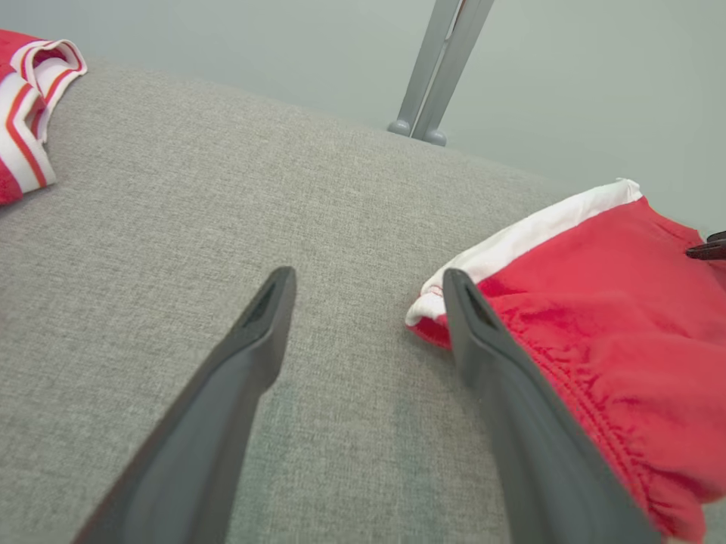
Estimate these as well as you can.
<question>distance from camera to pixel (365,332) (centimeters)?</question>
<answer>16.7 centimeters.</answer>
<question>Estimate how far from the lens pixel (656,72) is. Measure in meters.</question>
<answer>0.551 meters.</answer>
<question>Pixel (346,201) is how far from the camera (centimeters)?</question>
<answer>22.4 centimeters.</answer>
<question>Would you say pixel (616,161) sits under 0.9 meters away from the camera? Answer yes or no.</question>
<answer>Yes.</answer>
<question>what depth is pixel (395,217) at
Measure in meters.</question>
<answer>0.224 meters.</answer>
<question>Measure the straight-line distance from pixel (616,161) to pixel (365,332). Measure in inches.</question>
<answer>28.5 inches.</answer>
